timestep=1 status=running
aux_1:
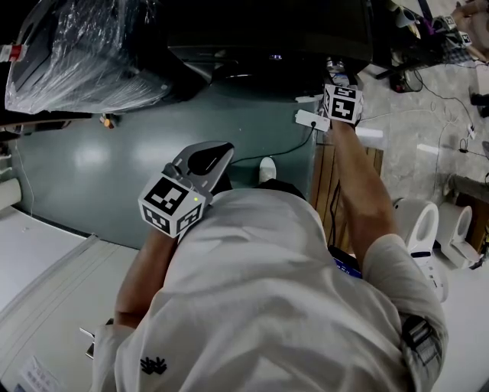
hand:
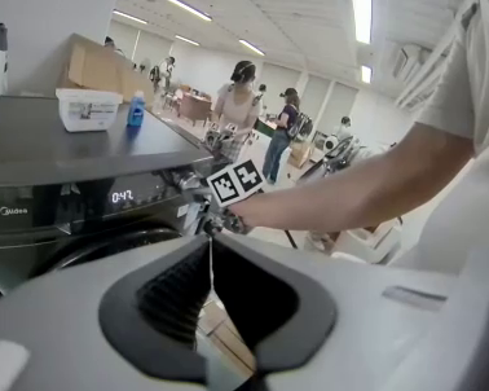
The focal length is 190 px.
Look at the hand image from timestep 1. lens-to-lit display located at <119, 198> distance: 1.1 ft
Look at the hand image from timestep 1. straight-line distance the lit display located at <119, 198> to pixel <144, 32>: 18.6 ft
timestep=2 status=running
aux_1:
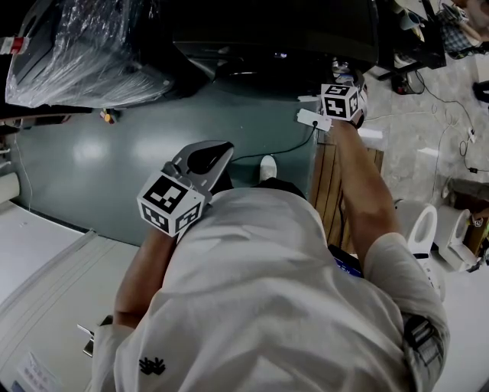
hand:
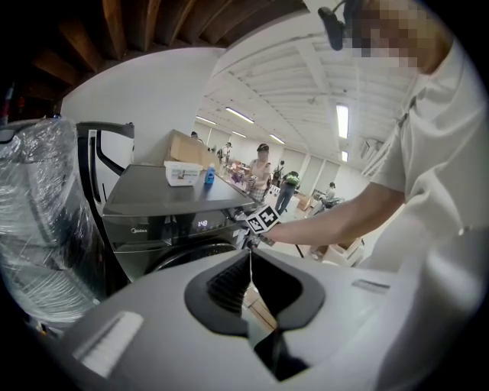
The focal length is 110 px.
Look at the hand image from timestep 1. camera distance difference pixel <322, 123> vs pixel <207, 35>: 3.3 ft
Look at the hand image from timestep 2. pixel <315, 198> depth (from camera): 14.1 ft
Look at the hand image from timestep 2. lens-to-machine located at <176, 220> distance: 1.0 ft
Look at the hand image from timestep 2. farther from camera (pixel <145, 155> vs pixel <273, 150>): Pixel <273, 150>
